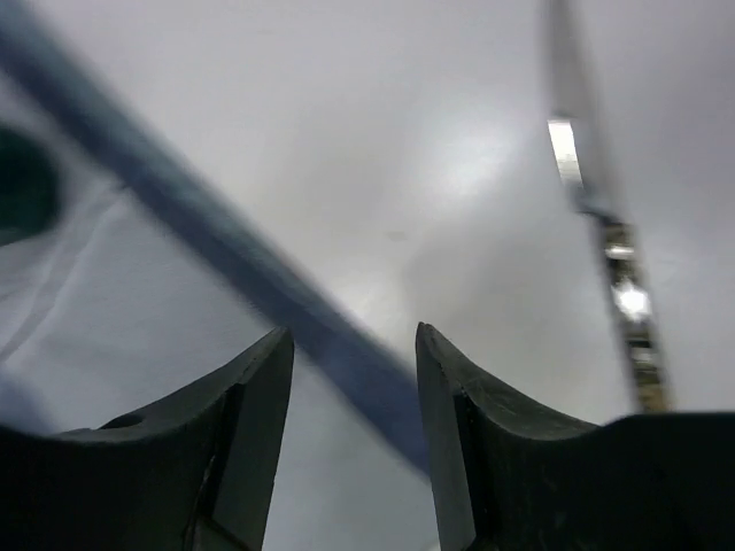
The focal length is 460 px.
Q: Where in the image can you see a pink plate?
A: I can't tell, because I don't see any pink plate.
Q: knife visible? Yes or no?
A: Yes
